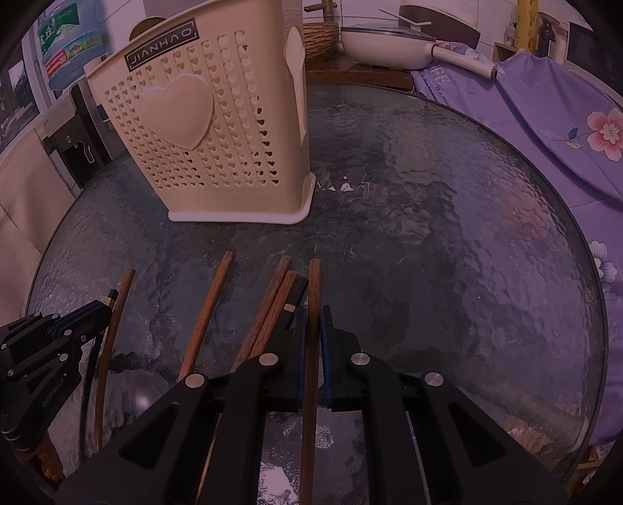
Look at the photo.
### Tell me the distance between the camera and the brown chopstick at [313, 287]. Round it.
Estimated at 13 centimetres.

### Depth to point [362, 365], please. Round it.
Maybe 7 centimetres.

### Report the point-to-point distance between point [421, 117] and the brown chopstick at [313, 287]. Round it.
Roughly 32 centimetres.

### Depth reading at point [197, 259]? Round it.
17 centimetres.

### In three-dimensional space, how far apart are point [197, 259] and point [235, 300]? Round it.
Approximately 5 centimetres.

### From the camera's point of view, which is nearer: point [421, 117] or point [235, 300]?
Point [235, 300] is the nearer one.

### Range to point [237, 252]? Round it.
Point [237, 252] sits about 17 centimetres away.

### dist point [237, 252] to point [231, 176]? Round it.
It comes to 5 centimetres.

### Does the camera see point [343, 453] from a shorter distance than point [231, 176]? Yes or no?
Yes

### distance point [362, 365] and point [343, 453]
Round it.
I'd say 6 centimetres.

